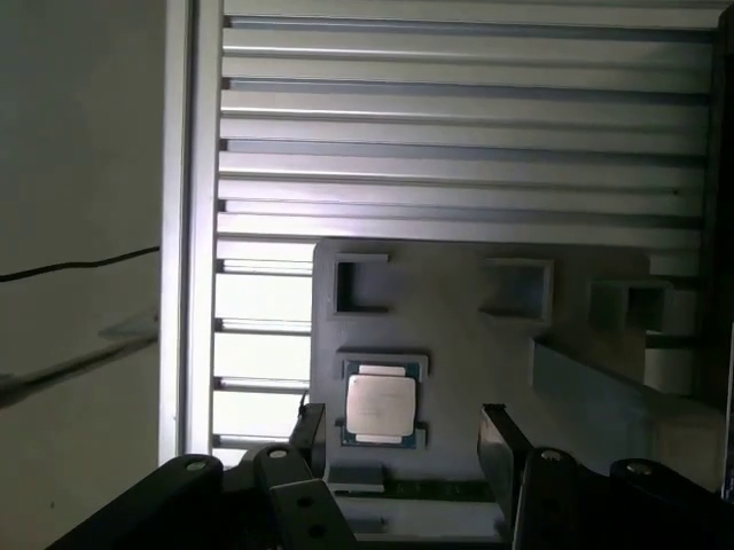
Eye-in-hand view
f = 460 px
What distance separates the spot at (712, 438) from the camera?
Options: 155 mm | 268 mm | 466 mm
155 mm
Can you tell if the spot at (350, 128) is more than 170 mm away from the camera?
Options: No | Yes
Yes
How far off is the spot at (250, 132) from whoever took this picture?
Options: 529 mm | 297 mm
297 mm
